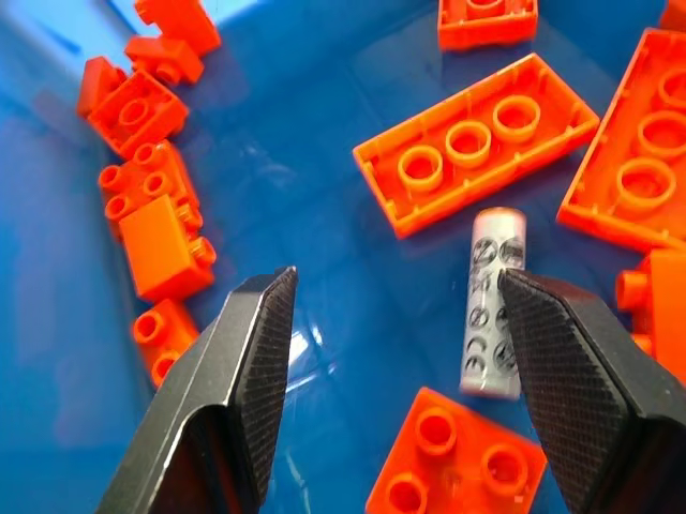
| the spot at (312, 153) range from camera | 16.7 cm |
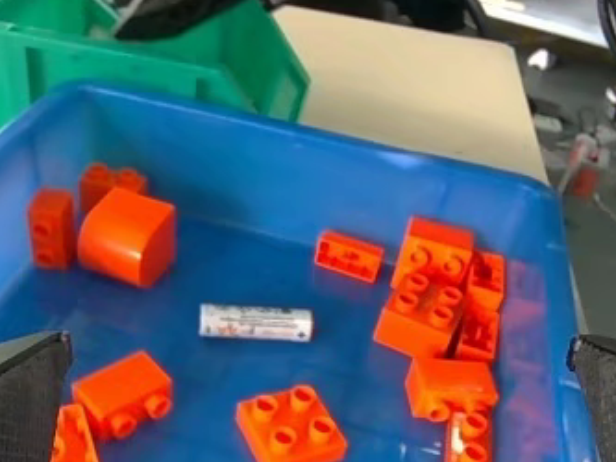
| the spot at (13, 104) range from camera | 35.6 cm |
